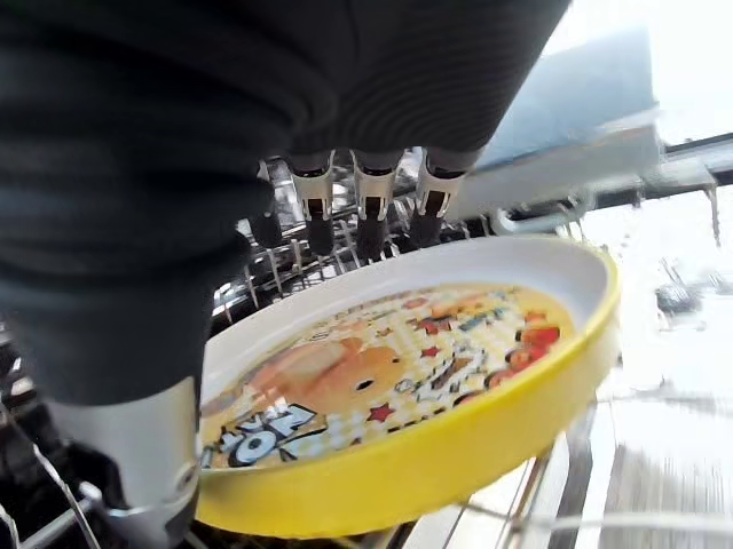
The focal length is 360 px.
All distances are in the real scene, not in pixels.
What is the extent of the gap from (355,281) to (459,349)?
147 mm

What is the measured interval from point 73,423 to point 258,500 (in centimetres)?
5.3

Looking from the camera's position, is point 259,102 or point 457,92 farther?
point 457,92

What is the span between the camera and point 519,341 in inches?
6.32

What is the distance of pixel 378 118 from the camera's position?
0.08 metres

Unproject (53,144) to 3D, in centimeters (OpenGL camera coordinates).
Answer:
(-3.5, 1.8, -4.2)

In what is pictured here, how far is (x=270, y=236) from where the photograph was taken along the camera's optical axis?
0.16 meters

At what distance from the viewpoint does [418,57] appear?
6.3 centimetres

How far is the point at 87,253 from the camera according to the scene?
0.05 meters

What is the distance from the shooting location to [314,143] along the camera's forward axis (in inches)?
3.41

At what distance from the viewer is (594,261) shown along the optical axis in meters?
0.15

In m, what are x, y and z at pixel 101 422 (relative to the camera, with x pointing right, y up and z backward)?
(-0.044, -0.023, -0.065)

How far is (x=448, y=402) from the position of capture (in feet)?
0.47

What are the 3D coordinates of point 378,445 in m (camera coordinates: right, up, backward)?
(0.007, -0.038, -0.090)

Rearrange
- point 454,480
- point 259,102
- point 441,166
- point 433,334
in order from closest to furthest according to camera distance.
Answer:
point 259,102 → point 454,480 → point 441,166 → point 433,334

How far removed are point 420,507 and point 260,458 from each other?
0.260ft

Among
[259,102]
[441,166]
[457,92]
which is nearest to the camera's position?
[259,102]

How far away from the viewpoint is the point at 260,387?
20.3 centimetres

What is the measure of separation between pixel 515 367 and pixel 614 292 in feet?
0.15

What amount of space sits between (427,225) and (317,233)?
51 mm

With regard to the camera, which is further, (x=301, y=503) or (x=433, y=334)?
(x=433, y=334)

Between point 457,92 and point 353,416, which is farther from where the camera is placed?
point 353,416

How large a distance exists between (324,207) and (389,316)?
0.09 metres
